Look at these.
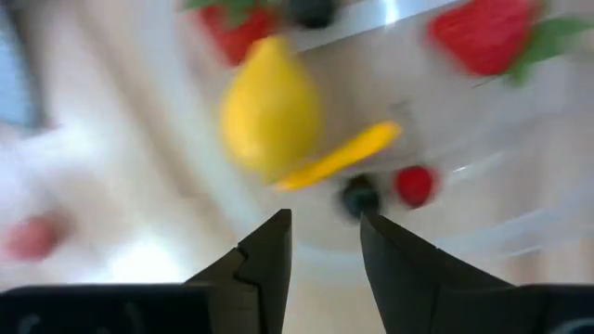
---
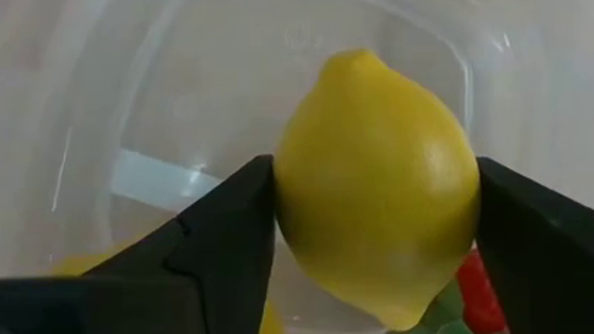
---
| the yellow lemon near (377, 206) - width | 4.5cm |
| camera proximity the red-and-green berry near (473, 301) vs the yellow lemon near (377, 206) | The yellow lemon |
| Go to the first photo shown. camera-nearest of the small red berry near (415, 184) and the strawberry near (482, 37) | The strawberry |
